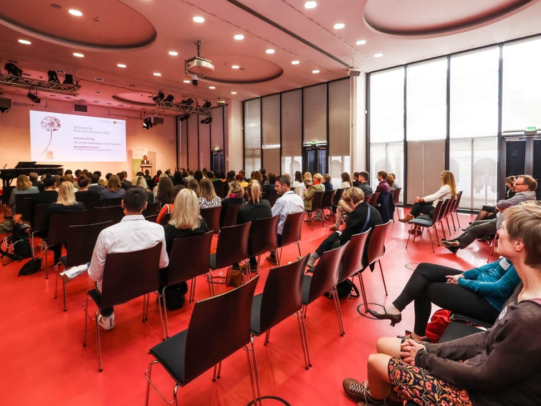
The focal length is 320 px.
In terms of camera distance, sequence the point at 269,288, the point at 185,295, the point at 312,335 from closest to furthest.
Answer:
1. the point at 269,288
2. the point at 312,335
3. the point at 185,295

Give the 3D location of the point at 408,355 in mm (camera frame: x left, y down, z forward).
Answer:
(-747, 822, 1698)

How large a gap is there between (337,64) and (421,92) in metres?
2.75

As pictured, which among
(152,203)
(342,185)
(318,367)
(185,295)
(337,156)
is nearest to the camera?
(318,367)

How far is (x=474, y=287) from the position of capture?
2246 millimetres

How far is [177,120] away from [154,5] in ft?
46.7

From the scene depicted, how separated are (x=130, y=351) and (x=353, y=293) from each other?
248 centimetres

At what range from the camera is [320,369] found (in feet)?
8.18

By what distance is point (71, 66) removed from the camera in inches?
383

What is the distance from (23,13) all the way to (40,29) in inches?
30.5

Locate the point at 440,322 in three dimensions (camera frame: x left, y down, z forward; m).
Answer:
(-1.35, 0.94, 2.49)

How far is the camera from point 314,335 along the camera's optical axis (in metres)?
2.99

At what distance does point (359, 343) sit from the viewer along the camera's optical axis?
2.83m

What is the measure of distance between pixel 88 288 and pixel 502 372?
437 centimetres

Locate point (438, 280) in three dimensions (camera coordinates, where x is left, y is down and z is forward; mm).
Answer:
(-1354, 624, 2532)

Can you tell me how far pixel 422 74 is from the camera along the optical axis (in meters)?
9.77

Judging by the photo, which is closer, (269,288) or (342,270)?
(269,288)

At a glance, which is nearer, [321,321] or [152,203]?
[321,321]

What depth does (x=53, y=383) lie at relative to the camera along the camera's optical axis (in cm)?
237

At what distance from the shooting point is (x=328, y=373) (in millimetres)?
2436

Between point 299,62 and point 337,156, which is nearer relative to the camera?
point 299,62

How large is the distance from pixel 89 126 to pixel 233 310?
17.6 m

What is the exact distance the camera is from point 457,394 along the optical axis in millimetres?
1424
